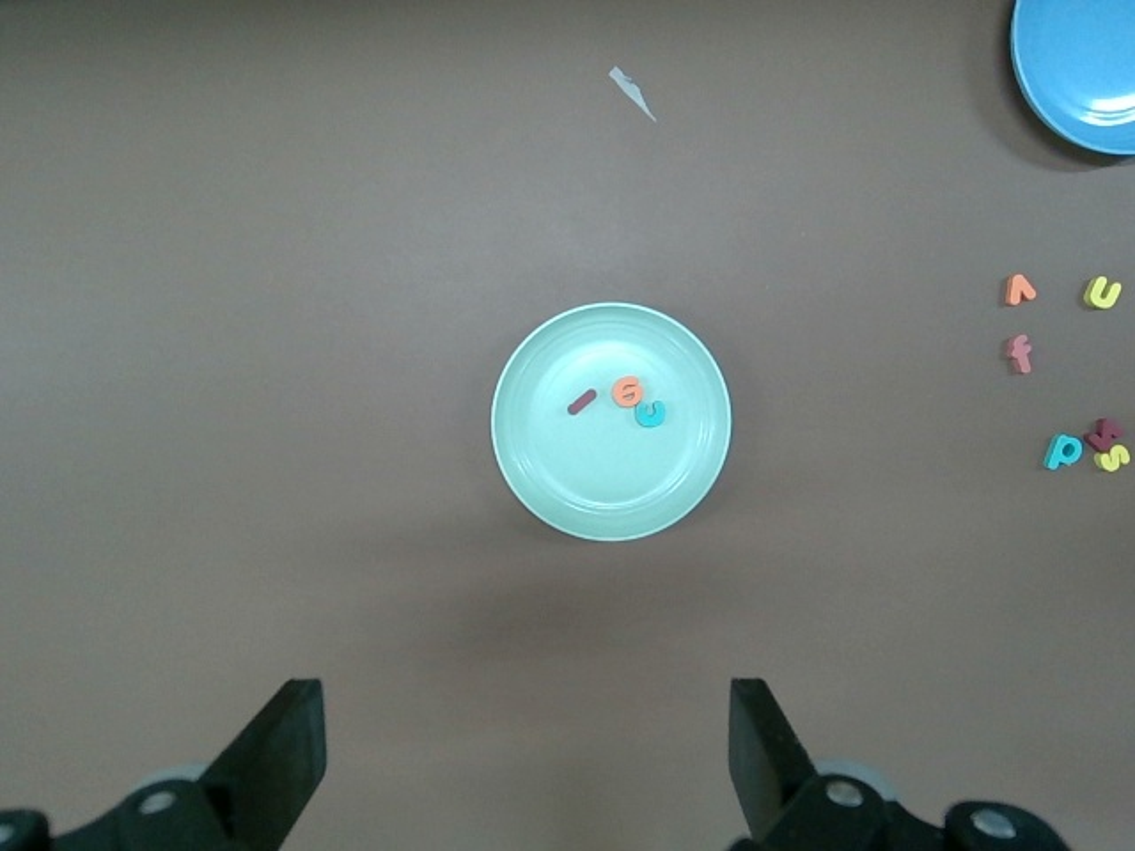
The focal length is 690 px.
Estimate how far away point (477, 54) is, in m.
0.555
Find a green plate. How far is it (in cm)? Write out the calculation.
Location: (605, 470)
Opposite edges: (492, 421), (729, 421)
Apparent span = 729 - 492 = 237 px
Actual span: about 19.6 cm
Depth = focal length * actual span / apparent span = 690 * 19.6 / 237 = 57.1 cm
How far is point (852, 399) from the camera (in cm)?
59.3
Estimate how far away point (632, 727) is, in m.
0.621
